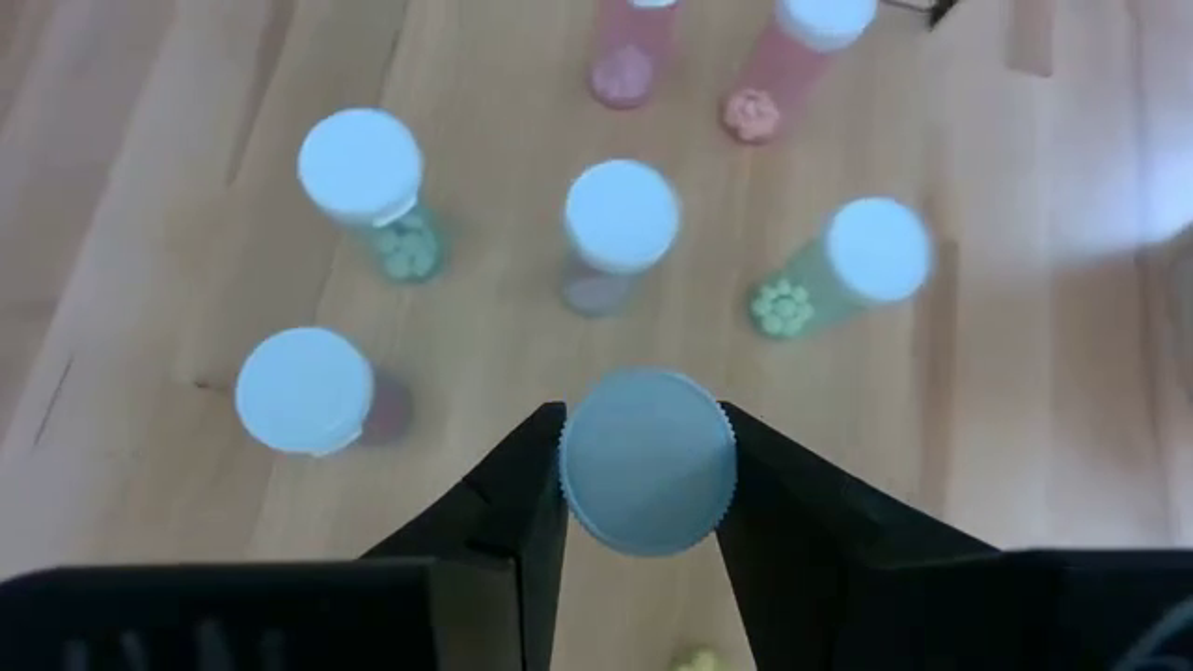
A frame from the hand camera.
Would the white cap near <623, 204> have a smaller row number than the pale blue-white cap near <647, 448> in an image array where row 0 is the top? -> yes
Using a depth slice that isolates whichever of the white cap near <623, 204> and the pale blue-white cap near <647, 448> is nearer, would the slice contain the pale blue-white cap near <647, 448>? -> yes
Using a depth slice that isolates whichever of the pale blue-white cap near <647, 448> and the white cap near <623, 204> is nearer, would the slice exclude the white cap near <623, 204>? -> yes
